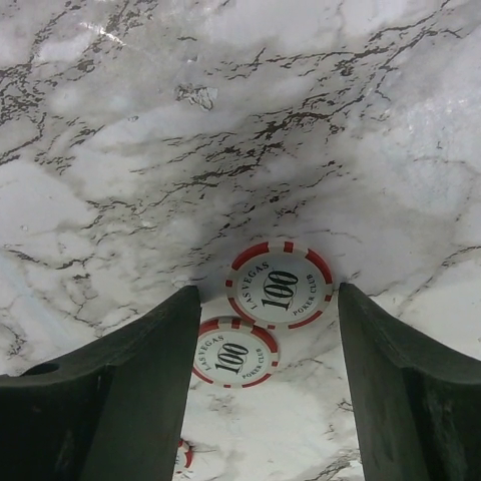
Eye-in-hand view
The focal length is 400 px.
Estimate the red-and-white chip near (279, 285)'s real width, not how big it looks in the image. (in m) Tell me briefly. I'd estimate 0.04 m.
Give me the range from the camera to the red-and-white chip near (279, 285). (in m) Tell me briefly. Its depth is about 0.15 m.
